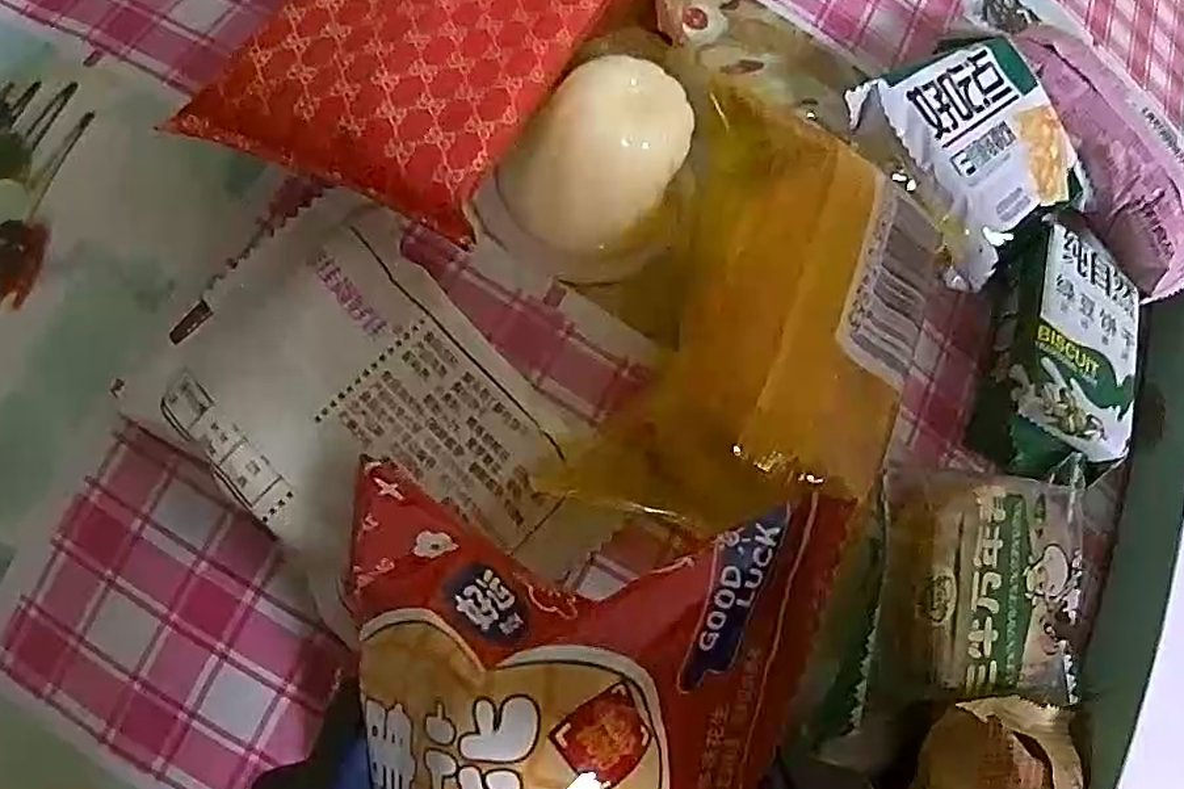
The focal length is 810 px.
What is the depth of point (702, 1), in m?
0.19
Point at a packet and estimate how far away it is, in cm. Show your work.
Position in the image: (559, 748)
Edge pixels: (364, 713), (774, 748)
Span in pixels = sqrt((774 - 364)**2 + (748 - 713)**2) = 411 px
Real span ~ 5.3 cm
Depth = focal length * real span / span in pixels = 810 * 5.3 / 411 = 10.4 cm
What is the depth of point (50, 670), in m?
0.13
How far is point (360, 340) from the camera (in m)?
0.14
